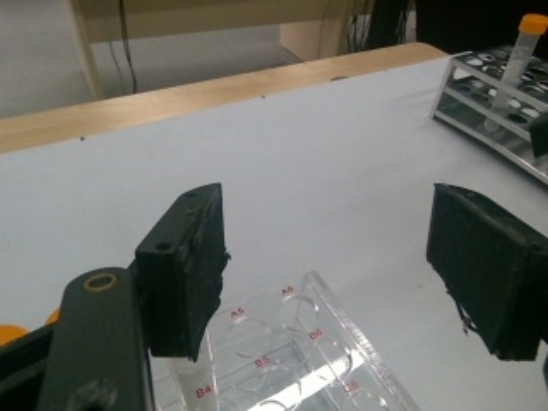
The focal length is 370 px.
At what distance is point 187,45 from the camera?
85.63 inches

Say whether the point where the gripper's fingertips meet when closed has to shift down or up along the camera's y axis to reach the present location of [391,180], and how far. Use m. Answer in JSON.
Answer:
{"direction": "up", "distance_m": 0.025}

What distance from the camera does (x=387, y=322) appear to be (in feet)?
0.784

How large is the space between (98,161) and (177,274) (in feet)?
1.001

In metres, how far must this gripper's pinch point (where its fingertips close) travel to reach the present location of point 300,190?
0.217

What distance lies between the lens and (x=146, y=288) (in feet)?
0.239

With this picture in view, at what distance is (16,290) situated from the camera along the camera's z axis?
242 millimetres

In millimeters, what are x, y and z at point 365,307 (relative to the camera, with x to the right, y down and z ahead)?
(62, 68, 246)

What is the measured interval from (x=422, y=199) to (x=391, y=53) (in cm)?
38.8

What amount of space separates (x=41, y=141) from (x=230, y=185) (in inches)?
8.37

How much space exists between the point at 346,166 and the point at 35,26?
2.675 metres

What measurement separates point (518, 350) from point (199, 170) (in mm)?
297

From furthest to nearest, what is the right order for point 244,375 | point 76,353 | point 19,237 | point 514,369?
point 19,237 → point 514,369 → point 244,375 → point 76,353

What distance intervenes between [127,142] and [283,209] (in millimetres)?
170

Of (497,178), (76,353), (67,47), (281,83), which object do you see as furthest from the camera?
(67,47)

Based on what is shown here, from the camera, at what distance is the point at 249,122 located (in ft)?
1.312

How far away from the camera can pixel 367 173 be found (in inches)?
13.75

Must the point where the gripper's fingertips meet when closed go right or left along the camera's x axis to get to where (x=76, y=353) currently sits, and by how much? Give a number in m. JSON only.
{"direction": "left", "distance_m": 0.043}

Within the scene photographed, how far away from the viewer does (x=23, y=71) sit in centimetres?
188.6

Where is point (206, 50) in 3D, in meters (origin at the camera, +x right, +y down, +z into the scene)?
(-0.384, -0.887, 2.139)

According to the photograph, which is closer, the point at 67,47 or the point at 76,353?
the point at 76,353

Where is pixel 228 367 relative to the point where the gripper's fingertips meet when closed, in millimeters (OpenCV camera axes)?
(-32, 61, 34)

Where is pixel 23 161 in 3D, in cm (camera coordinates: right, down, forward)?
(-21.9, -3.8, 33.2)

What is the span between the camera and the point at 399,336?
233 mm

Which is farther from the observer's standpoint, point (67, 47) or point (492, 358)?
point (67, 47)

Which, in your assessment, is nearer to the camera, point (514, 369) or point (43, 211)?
point (514, 369)

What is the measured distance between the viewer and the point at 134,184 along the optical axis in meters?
0.320
